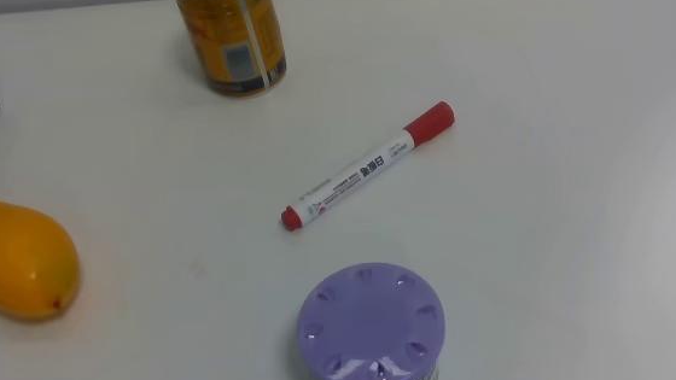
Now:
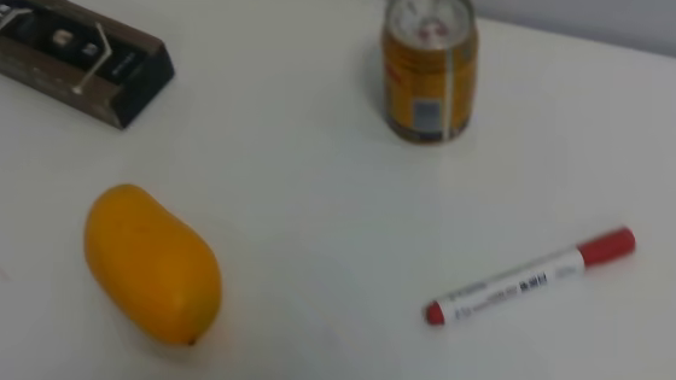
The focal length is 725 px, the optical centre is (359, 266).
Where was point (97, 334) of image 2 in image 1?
out of view
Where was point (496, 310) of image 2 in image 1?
[348, 203]
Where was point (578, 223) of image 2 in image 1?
[401, 117]
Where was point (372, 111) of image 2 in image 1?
[194, 84]
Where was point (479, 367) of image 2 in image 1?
[344, 251]
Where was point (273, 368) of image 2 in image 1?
[150, 311]
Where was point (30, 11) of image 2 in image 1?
out of view
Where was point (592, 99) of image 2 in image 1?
[386, 24]
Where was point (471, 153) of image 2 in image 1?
[293, 91]
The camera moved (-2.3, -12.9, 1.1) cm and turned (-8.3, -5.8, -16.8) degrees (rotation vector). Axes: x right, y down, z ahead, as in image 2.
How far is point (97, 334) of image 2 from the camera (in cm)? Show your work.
Match in image 1: out of view, so can't triangulate
Depth by eye ≈ 45.3 cm
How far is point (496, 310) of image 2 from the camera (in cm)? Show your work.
Match in image 1: (348, 203)
Lens distortion: small
Without the rotation = (348, 203) rotated by (8.3, 5.8, 16.8) degrees = (456, 106)
Parallax in y = 106 - 310 = -204 px
Pixels from centre = 106 - 266 = -160 px
Depth = (focal length · move down - pixels from centre · move ahead) / parallax = (725 · (-12.9) - (-160) · 1.1) / (-204) = (-9352.5 - (-176)) / (-204) = -9176.5 / (-204) = 45.0 cm
